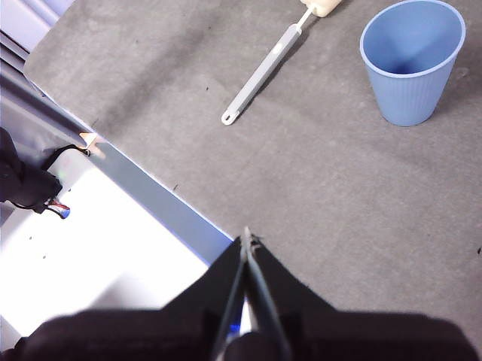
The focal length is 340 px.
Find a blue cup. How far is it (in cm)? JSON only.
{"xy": [412, 41], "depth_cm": 32.1}
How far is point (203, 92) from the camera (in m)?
0.50
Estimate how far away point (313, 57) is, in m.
0.45
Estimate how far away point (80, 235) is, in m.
0.48
